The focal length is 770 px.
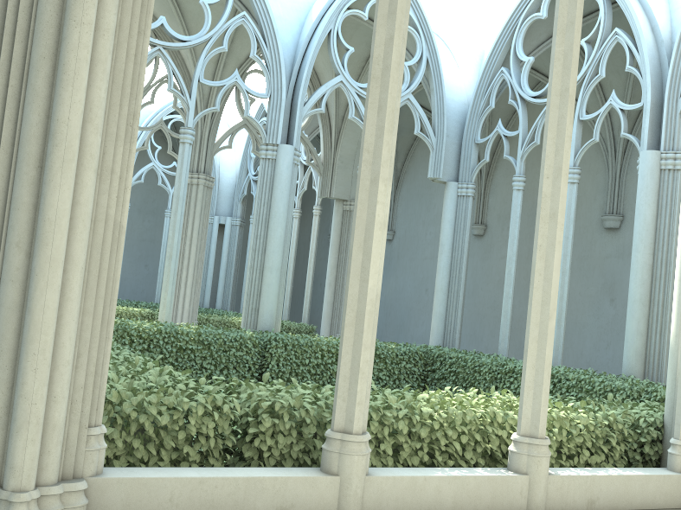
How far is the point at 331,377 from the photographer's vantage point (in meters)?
12.3

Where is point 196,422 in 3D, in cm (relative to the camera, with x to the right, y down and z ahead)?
(-77, 90, 410)

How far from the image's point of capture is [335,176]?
1862cm

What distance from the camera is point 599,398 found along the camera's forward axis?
32.8 ft

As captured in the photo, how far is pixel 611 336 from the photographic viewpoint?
16.6 metres

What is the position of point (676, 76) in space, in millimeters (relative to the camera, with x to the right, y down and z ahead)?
(4656, -2479, 10753)

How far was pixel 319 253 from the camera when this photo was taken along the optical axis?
96.5 ft

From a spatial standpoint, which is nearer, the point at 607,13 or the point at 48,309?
the point at 48,309

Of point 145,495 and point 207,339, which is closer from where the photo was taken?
point 145,495

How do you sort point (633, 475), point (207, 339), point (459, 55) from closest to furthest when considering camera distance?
point (633, 475), point (207, 339), point (459, 55)

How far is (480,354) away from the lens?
42.6ft

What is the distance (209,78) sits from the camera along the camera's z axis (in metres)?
16.9

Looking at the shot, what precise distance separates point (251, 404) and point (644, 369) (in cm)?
773

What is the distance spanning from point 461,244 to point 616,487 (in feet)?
32.4

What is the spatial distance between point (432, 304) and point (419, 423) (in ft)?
58.7

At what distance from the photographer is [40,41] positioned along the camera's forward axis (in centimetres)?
320

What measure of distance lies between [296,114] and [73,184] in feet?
33.2

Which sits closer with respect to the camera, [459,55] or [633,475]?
[633,475]

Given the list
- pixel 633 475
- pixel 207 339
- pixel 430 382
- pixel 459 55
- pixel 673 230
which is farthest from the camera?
pixel 459 55

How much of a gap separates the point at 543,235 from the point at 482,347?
1592 centimetres

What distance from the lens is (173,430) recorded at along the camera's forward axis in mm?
4066

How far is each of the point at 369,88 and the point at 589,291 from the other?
561 inches

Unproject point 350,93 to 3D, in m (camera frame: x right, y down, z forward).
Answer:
(0.17, -2.88, 13.71)
